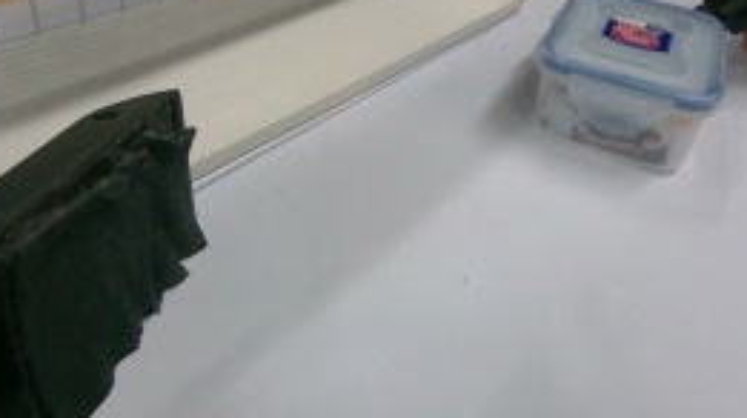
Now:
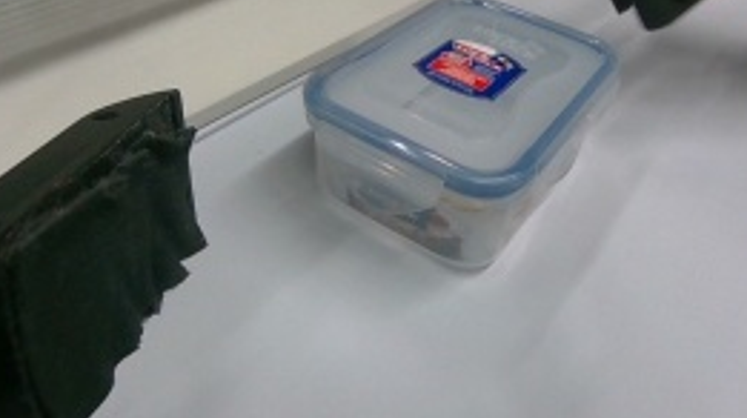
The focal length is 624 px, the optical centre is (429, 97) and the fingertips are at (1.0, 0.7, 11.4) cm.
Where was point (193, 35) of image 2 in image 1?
[216, 74]
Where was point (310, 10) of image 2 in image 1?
[328, 50]
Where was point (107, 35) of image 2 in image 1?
[133, 74]
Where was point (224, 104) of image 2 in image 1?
[247, 141]
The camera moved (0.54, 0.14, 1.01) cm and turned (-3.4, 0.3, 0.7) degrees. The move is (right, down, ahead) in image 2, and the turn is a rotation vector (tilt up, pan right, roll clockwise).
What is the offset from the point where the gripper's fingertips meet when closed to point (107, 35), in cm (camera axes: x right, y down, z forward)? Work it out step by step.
Same point in image 1: (133, 74)
Lens distortion: small
Corrected for the turn = (133, 74) rotated by (3.4, -0.3, -0.7) degrees = (127, 40)
Parallax in x = 127 - 107 = 20 px
Pixels from centre = 127 - 429 = -302 px
Depth = (focal length * move right - pixels from centre * move ahead) / parallax = (624 * 0.54 - (-302) * 1.01) / 20 = (336.96 - (-305.02)) / 20 = 641.98 / 20 = 32.1 cm
Right of the camera = (x - centre x) * depth / focal length = (107 - 429) * 32.1 / 624 = -16.6 cm
Down from the camera = (y - centre y) * depth / focal length = (35 - 97) * 32.1 / 624 = -3.2 cm
From the fingertips = (right, down, depth) - fingertips = (-16.6, -3.2, 32.1) - (1.0, 0.7, 11.4) = (-17.6, -3.9, 20.7) cm
Between the fingers? no
